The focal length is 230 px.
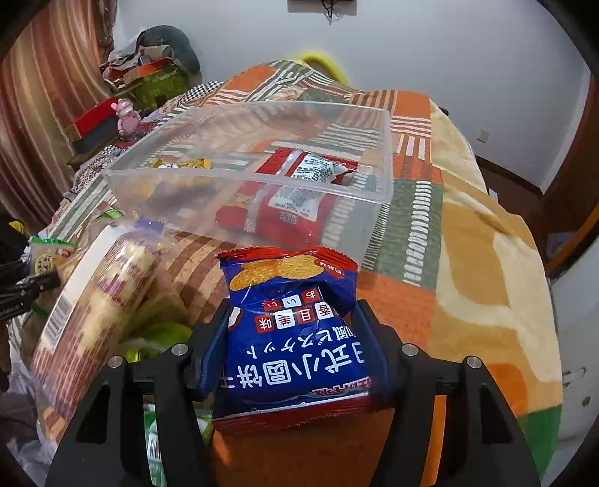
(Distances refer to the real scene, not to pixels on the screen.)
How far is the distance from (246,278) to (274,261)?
0.056 ft

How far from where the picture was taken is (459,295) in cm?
13.7

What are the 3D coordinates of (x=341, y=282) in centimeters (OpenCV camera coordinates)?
(2.3, 1.6, 10.8)

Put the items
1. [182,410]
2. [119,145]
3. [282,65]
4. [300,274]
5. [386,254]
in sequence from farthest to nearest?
[119,145]
[282,65]
[386,254]
[300,274]
[182,410]

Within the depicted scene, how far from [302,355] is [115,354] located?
3.39 inches

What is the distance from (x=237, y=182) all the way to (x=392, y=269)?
0.123 m

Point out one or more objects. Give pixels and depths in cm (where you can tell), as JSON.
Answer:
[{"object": "long cracker roll", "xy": [108, 284], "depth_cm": 7.5}, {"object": "red snack pack", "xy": [295, 202], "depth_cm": 13.2}, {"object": "clear plastic bin", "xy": [386, 150]}]

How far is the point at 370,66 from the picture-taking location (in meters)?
1.048

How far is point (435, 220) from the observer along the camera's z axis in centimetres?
18.0

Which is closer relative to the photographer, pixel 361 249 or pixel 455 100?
pixel 361 249

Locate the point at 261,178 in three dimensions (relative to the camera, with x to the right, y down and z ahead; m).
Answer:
(-0.018, -0.040, 0.127)

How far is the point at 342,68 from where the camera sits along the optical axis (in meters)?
1.114

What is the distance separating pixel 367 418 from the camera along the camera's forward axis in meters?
0.095

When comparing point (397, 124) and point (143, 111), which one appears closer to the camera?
point (397, 124)

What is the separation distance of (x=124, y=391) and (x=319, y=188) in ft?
0.406

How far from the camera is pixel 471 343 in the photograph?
11.2 centimetres

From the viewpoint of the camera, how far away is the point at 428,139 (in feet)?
1.279

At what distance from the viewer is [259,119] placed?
24.5 cm
